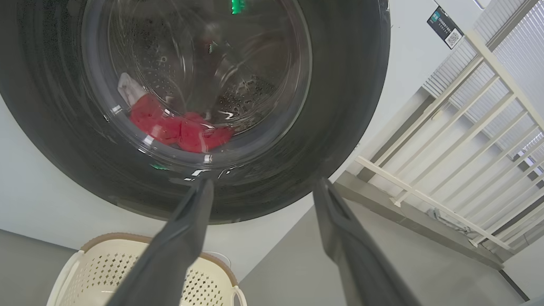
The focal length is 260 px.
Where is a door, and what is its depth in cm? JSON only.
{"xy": [345, 92], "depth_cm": 33.0}
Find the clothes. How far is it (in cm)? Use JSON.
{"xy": [171, 129], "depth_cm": 41.3}
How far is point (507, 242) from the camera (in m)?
2.031
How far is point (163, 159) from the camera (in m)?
0.396
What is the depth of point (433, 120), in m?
1.453
